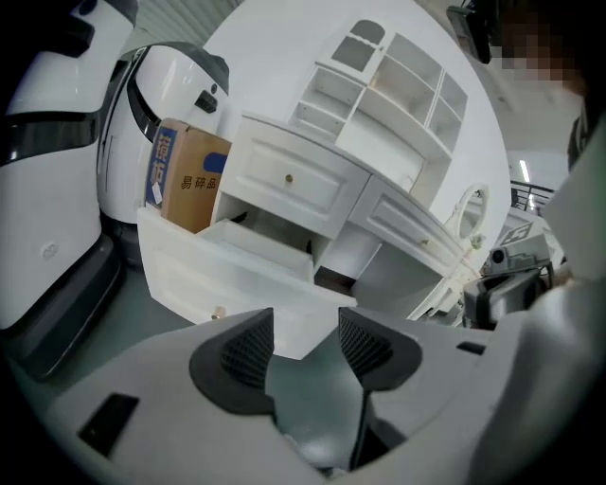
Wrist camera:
Question: Tell me which of point (253, 152) and the spot seen at (399, 223) is more distant from the lens.
Answer: spot seen at (399, 223)

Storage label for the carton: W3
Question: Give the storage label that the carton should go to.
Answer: The carton should go to W3.

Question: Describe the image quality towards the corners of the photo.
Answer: The corners are black because of the round, wide-angle view of the lens.

Question: For this image, determine the depth of the cardboard box seen at (188, 180). Give it in millimeters. Just the number.
Answer: 352

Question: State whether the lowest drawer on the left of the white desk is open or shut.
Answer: The lowest drawer on the left is pulled open.

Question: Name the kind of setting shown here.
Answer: An indoor room with white furniture

Question: By what amount is point (193, 230) deeper than point (329, 186), in millimeters? Just the number.
Answer: 110

Question: What depth does the camera see point (332, 281) at, in millimeters? Just the number.
Answer: 1177

